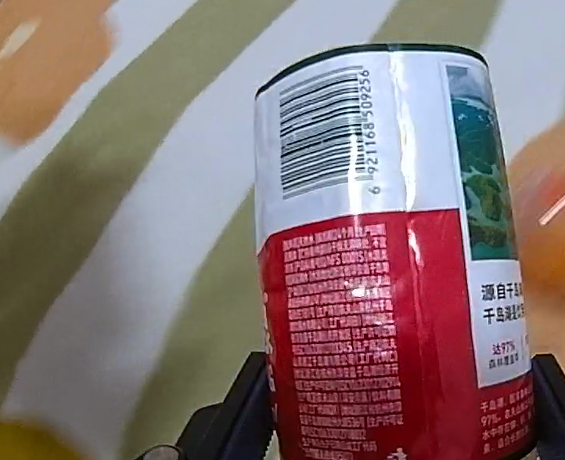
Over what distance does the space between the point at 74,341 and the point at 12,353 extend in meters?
0.044

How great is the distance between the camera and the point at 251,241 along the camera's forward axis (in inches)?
9.63

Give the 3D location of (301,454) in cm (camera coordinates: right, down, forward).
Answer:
(0.2, 4.5, 8.9)

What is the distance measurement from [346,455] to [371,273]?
3.4 cm

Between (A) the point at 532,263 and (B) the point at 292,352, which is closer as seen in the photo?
(B) the point at 292,352

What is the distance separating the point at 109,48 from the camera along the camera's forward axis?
13.13 inches

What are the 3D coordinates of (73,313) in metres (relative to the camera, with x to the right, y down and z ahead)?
(-0.114, 0.042, 0.238)

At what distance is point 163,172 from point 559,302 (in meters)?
0.220

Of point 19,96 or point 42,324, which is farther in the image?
point 19,96

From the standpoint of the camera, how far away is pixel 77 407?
0.710 feet

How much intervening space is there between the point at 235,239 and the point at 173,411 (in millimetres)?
90

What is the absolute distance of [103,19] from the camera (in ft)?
1.157

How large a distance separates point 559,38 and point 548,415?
0.289 metres

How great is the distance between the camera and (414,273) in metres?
0.082

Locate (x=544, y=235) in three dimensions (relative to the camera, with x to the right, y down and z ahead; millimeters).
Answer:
(110, 2, 182)

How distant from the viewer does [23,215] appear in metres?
0.269

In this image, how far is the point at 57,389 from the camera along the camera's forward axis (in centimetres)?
22.1

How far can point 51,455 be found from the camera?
0.673 feet

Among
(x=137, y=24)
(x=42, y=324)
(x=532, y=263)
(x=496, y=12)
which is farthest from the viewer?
(x=137, y=24)

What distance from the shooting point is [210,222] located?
0.252m

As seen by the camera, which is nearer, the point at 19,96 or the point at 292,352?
the point at 292,352

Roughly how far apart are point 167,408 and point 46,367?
0.074 m

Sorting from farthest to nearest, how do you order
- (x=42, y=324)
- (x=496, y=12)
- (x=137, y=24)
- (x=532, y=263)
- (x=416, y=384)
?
(x=137, y=24), (x=496, y=12), (x=42, y=324), (x=532, y=263), (x=416, y=384)
